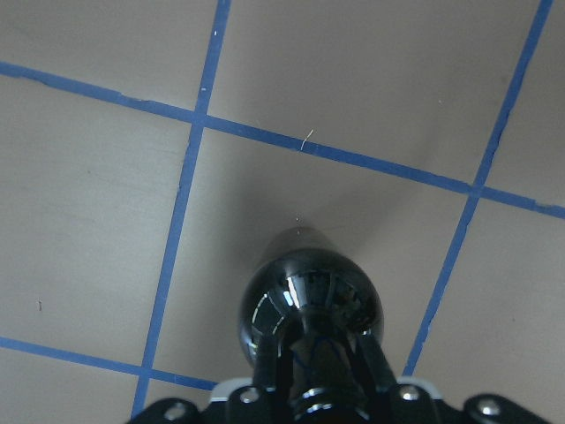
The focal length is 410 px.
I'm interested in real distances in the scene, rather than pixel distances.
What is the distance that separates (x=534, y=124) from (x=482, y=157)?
0.163 feet

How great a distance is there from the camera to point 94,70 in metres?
0.32

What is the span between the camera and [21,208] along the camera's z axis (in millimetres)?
344

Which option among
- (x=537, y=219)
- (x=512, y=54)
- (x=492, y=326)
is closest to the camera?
(x=512, y=54)

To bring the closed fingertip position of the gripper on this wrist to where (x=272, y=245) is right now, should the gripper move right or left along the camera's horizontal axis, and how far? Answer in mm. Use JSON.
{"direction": "left", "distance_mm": 24}

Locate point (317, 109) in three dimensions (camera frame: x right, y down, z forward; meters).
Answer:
(0.025, -0.083, 0.331)

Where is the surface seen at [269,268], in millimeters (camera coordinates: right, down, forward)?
(-9, 29, 210)

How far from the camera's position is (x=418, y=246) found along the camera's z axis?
360 millimetres

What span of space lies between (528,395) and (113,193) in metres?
0.43

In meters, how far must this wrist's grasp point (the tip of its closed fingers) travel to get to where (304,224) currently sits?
0.20

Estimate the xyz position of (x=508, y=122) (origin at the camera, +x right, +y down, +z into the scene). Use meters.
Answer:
(0.183, -0.074, 0.337)

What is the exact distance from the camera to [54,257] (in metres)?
0.35

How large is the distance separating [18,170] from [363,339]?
321 mm

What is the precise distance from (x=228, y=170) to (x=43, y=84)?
0.16 m

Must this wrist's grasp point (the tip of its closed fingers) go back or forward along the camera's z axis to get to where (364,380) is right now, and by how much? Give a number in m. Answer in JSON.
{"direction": "back", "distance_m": 0.022}

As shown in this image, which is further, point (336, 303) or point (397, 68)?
point (397, 68)

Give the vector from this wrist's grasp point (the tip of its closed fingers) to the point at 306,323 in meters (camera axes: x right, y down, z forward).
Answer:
(-0.003, -0.011, 0.014)

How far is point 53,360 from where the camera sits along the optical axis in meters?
0.38

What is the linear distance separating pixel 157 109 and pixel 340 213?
173 mm

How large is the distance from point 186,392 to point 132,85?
0.923 ft

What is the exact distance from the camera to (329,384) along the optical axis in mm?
124

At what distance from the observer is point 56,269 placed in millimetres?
357

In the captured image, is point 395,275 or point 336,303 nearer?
point 336,303

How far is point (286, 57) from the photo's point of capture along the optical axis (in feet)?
1.05

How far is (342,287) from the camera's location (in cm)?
19.6

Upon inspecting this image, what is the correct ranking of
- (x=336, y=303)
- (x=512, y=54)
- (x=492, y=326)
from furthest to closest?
(x=492, y=326) > (x=512, y=54) > (x=336, y=303)

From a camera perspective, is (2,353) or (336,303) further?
(2,353)
